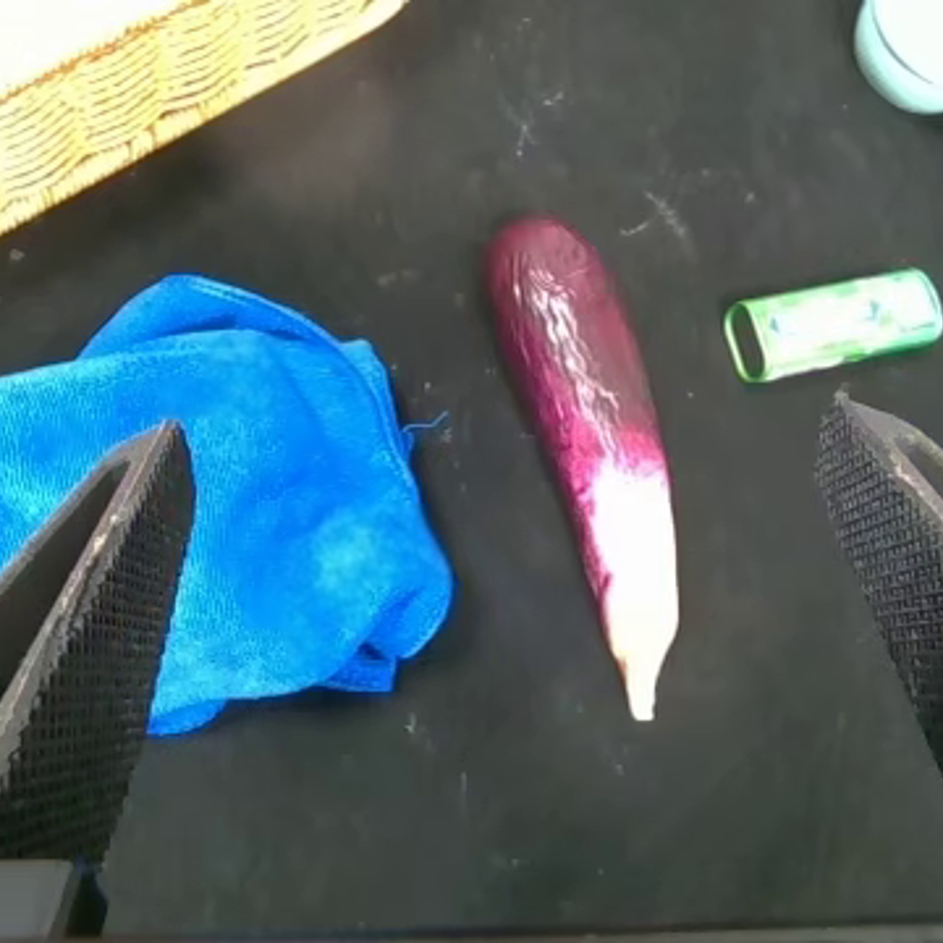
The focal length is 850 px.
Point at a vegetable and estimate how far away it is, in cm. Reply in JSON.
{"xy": [561, 323], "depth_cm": 27.8}
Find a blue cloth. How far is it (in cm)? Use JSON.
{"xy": [315, 585], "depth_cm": 23.3}
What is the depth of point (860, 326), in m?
0.33
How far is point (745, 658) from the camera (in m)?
0.30
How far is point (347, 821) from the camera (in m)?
0.26
